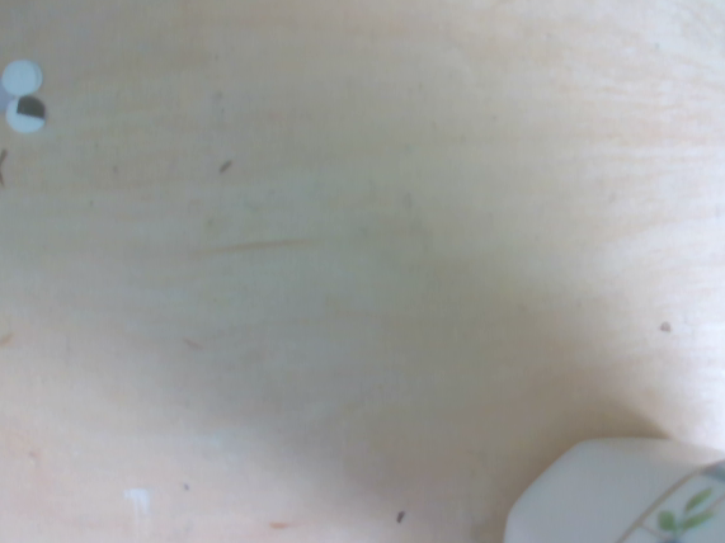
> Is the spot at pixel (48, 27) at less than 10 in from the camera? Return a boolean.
True
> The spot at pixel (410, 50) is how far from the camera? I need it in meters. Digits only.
0.17
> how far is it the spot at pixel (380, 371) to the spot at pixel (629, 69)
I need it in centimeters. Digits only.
9
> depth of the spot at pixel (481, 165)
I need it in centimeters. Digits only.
17
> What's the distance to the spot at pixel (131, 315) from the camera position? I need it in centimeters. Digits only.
17
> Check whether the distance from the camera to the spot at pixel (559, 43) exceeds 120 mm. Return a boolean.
True
